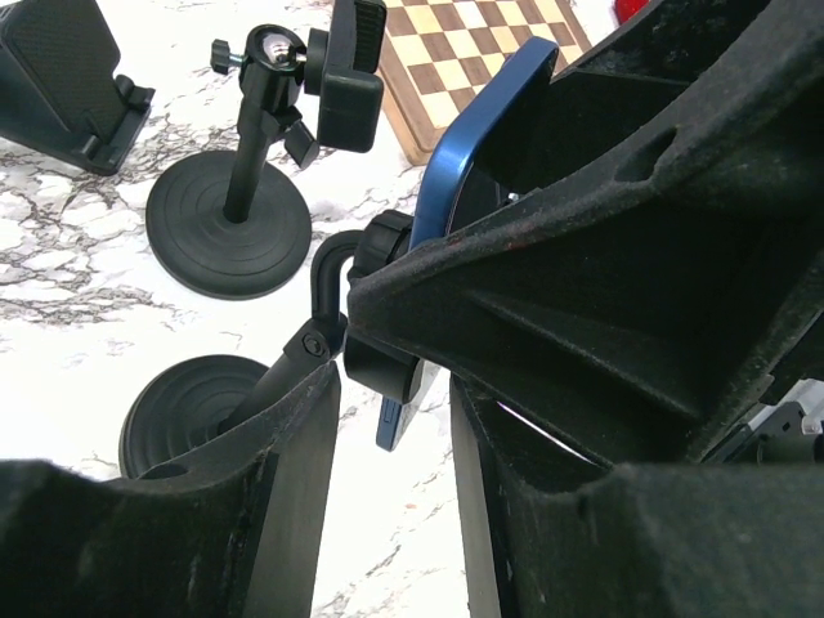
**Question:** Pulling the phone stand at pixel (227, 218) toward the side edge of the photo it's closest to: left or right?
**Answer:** Left.

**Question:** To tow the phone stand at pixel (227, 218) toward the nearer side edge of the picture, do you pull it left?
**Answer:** Yes.

